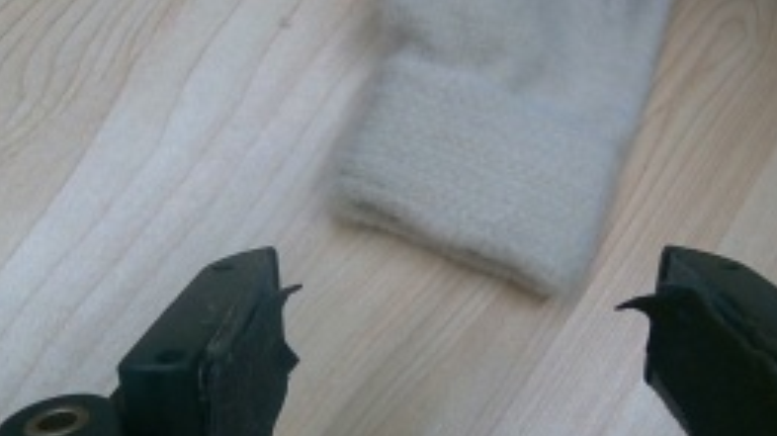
The physical length of the cuff seen at (x=470, y=185) comes to roughly 0.080 m.
In this image, the depth of the cuff seen at (x=470, y=185) is roughly 0.191 m.
